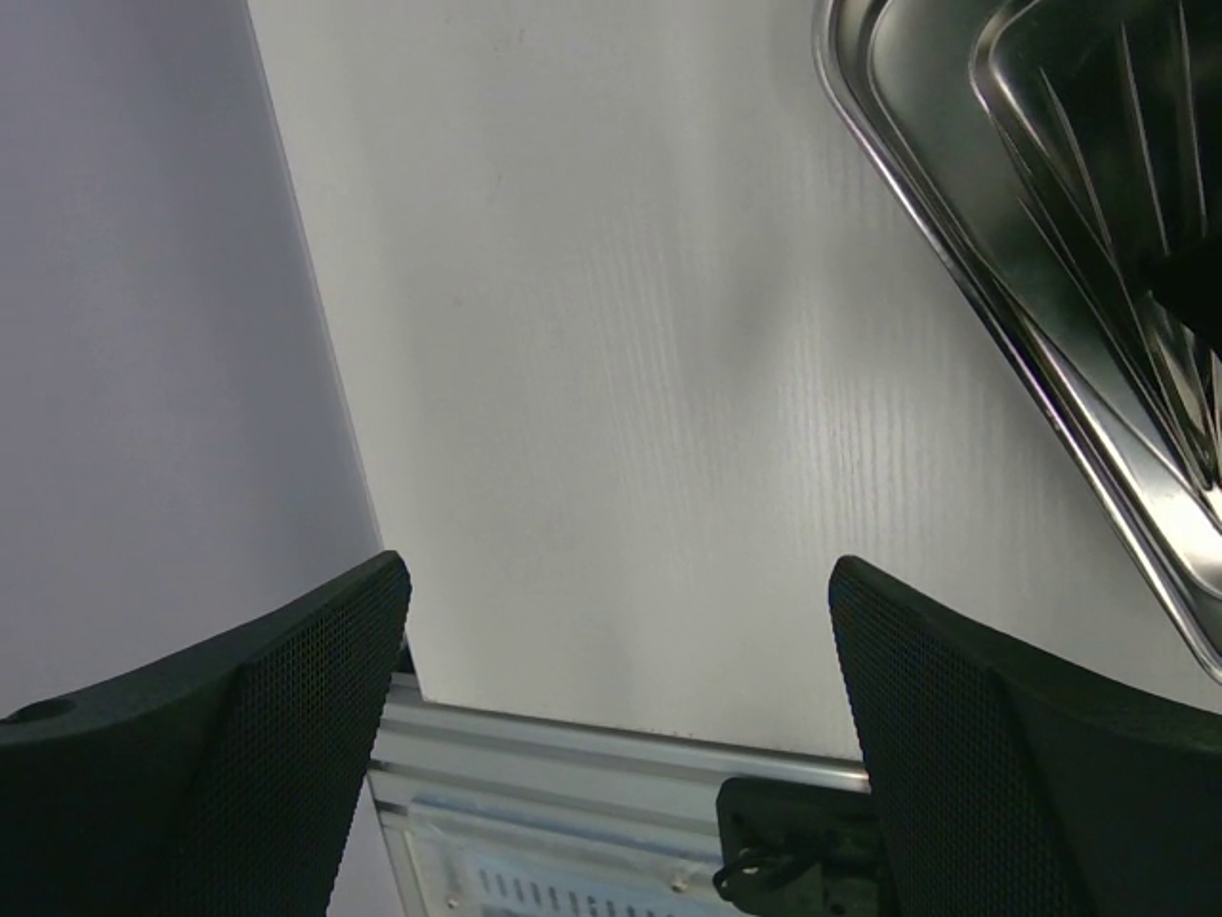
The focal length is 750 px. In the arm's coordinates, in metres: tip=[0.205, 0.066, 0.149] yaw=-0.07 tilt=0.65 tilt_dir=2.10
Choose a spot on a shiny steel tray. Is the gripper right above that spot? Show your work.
Shiny steel tray: pixel (1045, 132)
Where the gripper would land: (772, 405)
Gap right in the image ≈ 0.073 m
Gap up in the image ≈ 0.089 m
Image right, in the arm's axes = (cos(yaw), sin(yaw)) = (cos(-0.07), sin(-0.07)) = (0.998, -0.070)
Image up, in the arm's axes = (-sin(yaw), cos(yaw)) = (0.070, 0.998)
Move = gap right × image right + gap up × image up = 0.073 × (0.998, -0.070) + 0.089 × (0.070, 0.998) = (0.079, 0.084) m
New position = tip + move = (0.205, 0.066) + (0.079, 0.084) = (0.284, 0.150) m
Length of the move = √(0.079² + 0.084²) = 0.115 m
Lined up (within 0.02 m)? 0.115 ≥ 0.02, so no
